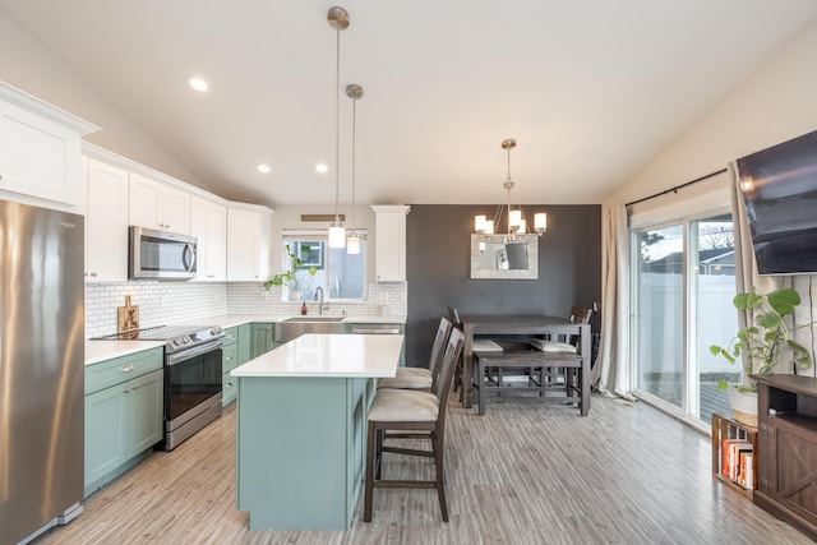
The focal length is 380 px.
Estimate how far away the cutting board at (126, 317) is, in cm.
346.1
